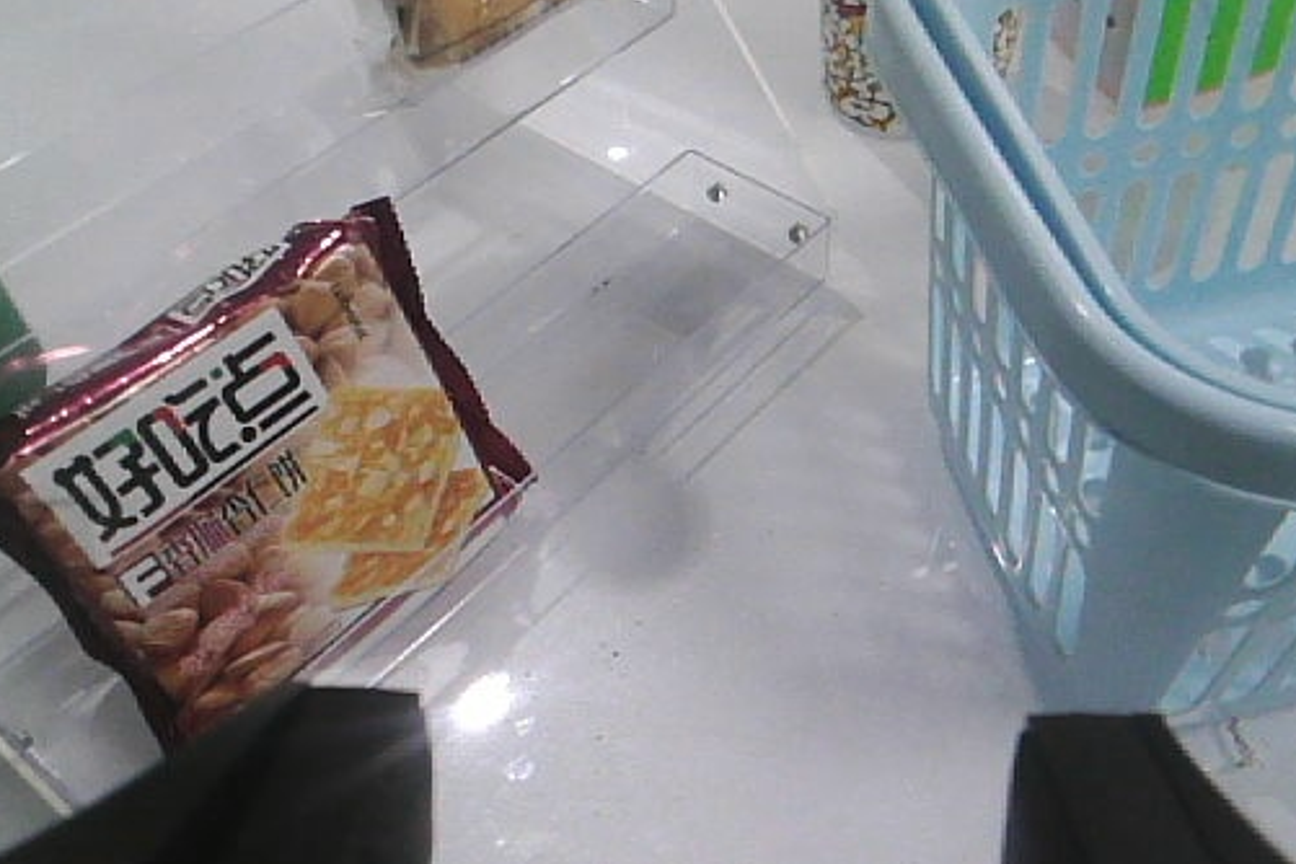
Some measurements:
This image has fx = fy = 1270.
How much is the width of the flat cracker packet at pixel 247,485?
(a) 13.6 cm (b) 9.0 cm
a
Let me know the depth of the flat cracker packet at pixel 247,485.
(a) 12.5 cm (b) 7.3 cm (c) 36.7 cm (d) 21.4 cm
c
